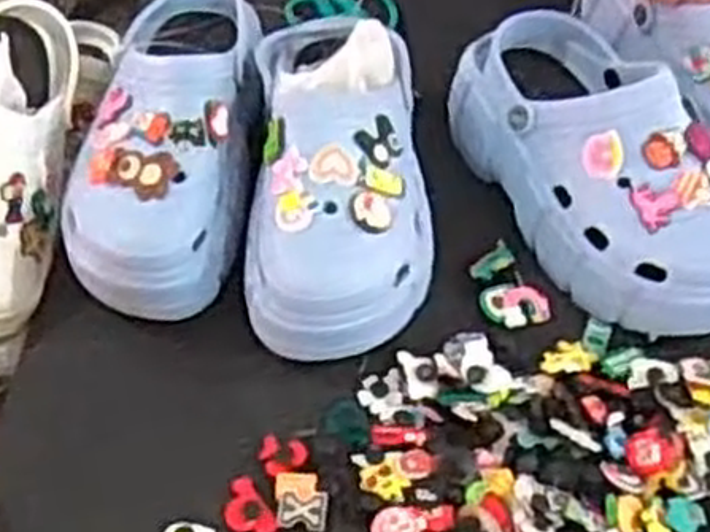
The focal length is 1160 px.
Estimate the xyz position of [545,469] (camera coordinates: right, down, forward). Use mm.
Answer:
(105, 113, 661)

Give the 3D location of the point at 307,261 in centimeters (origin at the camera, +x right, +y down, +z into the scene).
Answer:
(-2.8, -0.3, 67.5)

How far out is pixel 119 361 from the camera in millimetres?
686

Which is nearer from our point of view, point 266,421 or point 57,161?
point 266,421

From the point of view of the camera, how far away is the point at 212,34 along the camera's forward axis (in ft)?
2.74

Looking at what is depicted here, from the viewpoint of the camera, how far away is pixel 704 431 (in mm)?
686

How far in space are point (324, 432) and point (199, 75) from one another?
0.765 ft

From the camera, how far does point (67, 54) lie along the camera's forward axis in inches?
31.15

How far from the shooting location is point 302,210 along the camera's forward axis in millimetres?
679

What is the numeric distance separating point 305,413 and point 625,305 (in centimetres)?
20.3

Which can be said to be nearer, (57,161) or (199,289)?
(199,289)

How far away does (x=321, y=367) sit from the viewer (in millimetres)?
708

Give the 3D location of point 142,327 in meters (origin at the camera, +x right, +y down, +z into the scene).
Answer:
(-0.130, 0.038, 0.704)

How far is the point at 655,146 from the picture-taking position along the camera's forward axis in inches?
27.74

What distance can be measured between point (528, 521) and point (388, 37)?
1.011 ft

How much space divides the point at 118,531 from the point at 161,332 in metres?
0.13

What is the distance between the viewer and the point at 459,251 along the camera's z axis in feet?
2.51

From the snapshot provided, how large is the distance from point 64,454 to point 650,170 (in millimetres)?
378

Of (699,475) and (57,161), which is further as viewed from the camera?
(57,161)

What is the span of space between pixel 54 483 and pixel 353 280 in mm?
204

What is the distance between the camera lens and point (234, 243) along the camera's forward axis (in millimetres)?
731
